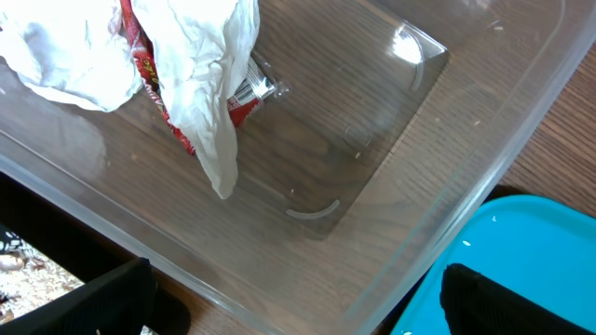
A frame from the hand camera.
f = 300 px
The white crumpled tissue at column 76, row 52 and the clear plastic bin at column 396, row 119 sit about twenty-one centimetres from each other.
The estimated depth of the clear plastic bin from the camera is twenty-one centimetres.
